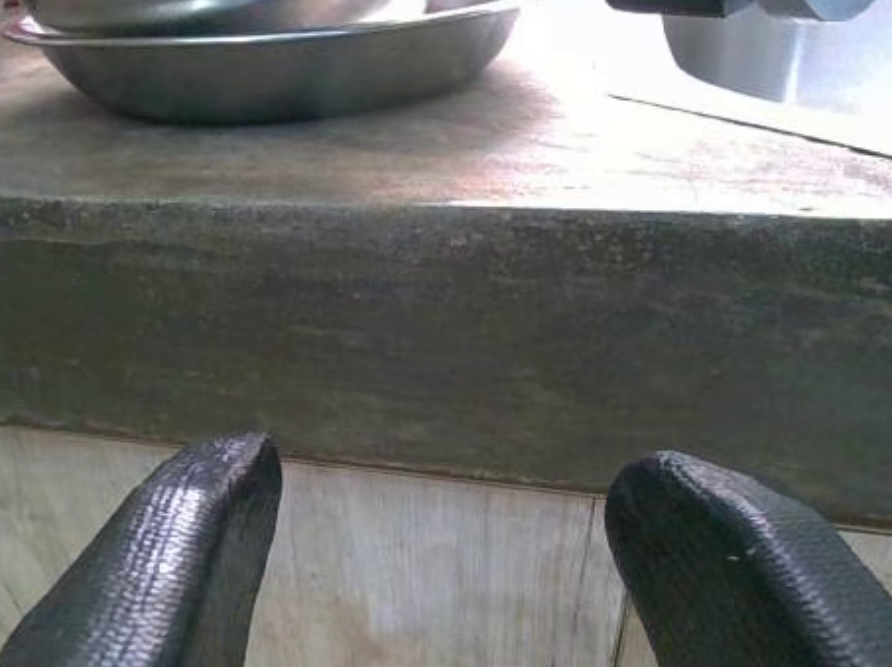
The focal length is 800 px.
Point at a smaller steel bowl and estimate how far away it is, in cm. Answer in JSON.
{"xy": [345, 69], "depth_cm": 22.5}
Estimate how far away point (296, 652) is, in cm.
32.6
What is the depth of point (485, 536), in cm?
26.0
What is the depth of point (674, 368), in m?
0.184
